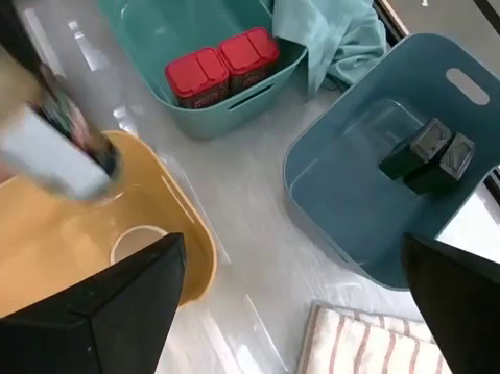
**Question:** How far should the hand move laterally to line up with the red boxy containers near (220, 64)?
**Answer:** Laterally, the red boxy containers near (220, 64) lies away from the gripper tips by 58 mm to the left.

**Question:** How far should the hand move laterally to line up with the green bin near (200, 114)?
**Answer:** Laterally, the green bin near (200, 114) lies away from the gripper tips by 73 mm to the left.

**Question:** I want to know how far the green bin near (200, 114) is from the camera.
**Answer:** From the viewpoint of this photo, the green bin near (200, 114) is 343 mm away.

**Question:** How far ahead of your fingertips is the red boxy containers near (220, 64), counting only the way the gripper faces?
**Answer:** In the gripper's forward direction, the gap from the tips to the red boxy containers near (220, 64) measures 318 mm.

